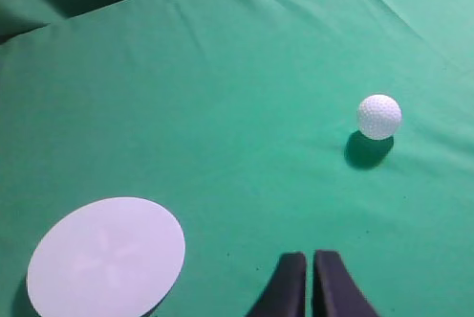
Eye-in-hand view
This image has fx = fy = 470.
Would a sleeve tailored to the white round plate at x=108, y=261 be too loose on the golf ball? Yes.
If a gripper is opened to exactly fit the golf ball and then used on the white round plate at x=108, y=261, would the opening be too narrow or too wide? Too narrow.
